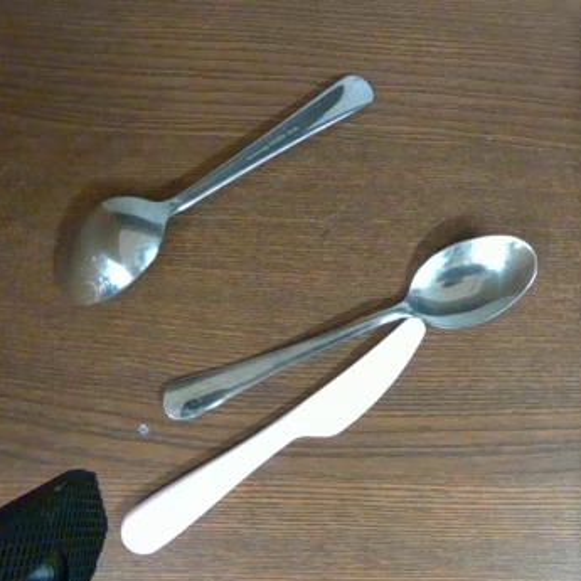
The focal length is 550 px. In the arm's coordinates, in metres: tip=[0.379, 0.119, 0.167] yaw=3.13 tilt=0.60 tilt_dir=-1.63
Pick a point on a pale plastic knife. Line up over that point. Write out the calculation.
Pale plastic knife: pixel (320, 418)
Where the gripper would land: (353, 422)
Error right in the picture ≈ -0.016 m
Error up in the picture ≈ 0.003 m
Picture right, in the arm's axes = (cos(yaw), sin(yaw)) = (cos(3.13), sin(3.13)) = (-1.000, 0.012)
Picture up, in the arm's axes = (-sin(yaw), cos(yaw)) = (-0.012, -1.000)
Move = error right × picture right + error up × picture up = -0.016 × (-1.000, 0.012) + 0.003 × (-0.012, -1.000) = (0.016, -0.003) m
New position = tip + move = (0.379, 0.119) + (0.016, -0.003) = (0.395, 0.116) m
Distance to move = √(0.016² + (-0.003)²) = 0.016 m
Lined up before moving (within 0.02 m)? 0.016 < 0.02, so yes
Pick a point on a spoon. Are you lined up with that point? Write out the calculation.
Spoon: pixel (477, 275)
Where the gripper would land: (353, 422)
Error right in the picture ≈ 0.062 m
Error up in the picture ≈ 0.075 m
Picture right, in the arm's axes = (cos(yaw), sin(yaw)) = (cos(3.13), sin(3.13)) = (-1.000, 0.012)
Picture up, in the arm's axes = (-sin(yaw), cos(yaw)) = (-0.012, -1.000)
Move = error right × picture right + error up × picture up = 0.062 × (-1.000, 0.012) + 0.075 × (-0.012, -1.000) = (-0.063, -0.074) m
New position = tip + move = (0.379, 0.119) + (-0.063, -0.074) = (0.316, 0.045) m
Distance to move = √((-0.063)² + (-0.074)²) = 0.097 m
Lined up (within 0.02 m)? 0.097 ≥ 0.02, so no
